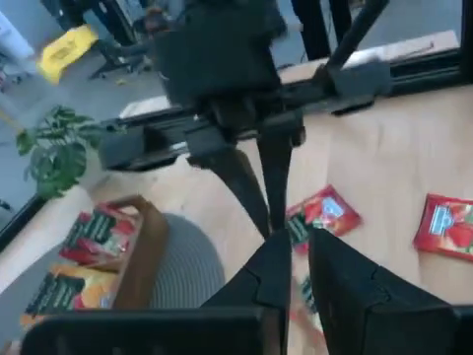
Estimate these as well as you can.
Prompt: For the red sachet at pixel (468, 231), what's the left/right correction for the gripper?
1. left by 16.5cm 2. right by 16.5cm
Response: 2

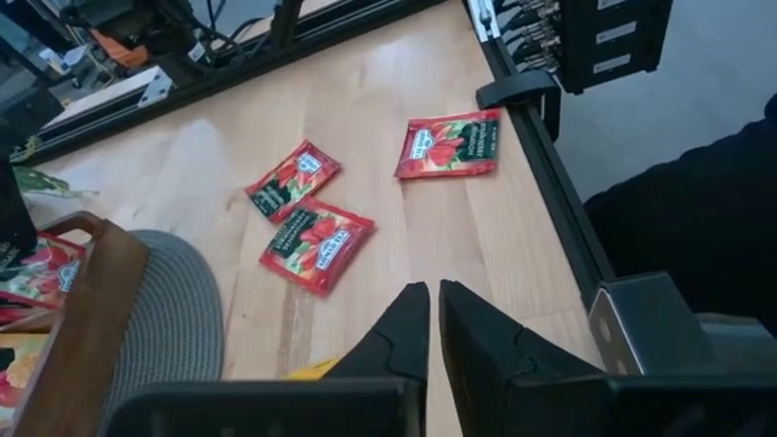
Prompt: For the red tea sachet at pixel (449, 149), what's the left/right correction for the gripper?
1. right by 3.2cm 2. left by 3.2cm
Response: 1

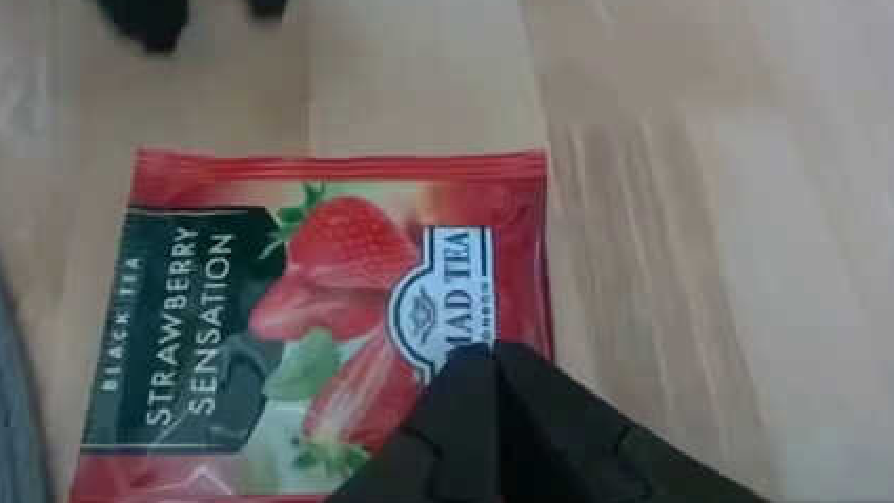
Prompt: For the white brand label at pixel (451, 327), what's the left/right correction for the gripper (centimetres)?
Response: left by 0.6cm

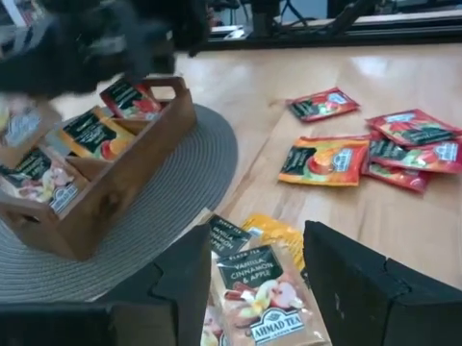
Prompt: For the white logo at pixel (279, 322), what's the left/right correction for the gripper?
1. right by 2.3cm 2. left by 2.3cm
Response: 1

